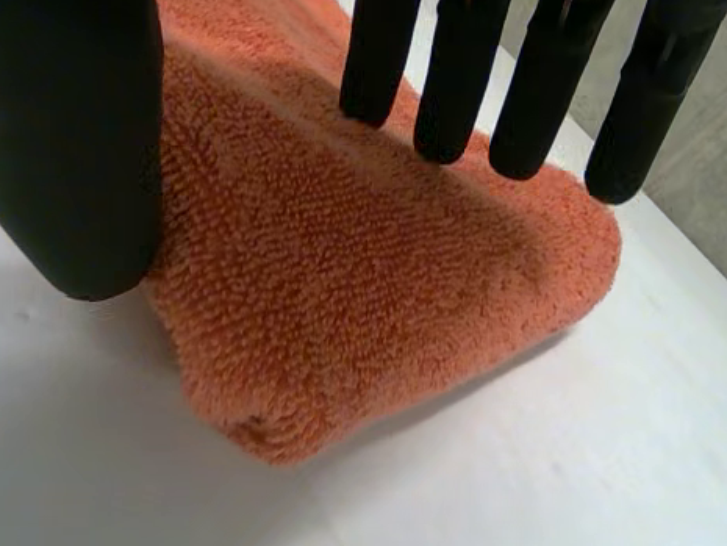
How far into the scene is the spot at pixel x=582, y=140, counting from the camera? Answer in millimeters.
606 mm.

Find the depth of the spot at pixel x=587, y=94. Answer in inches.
24.8 in.

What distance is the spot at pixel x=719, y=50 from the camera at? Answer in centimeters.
54.7 cm.

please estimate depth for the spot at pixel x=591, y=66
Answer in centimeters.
62.5 cm.

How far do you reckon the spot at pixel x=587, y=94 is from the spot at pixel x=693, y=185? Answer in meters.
0.143 m.

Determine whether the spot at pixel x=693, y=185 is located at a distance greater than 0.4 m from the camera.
Yes.

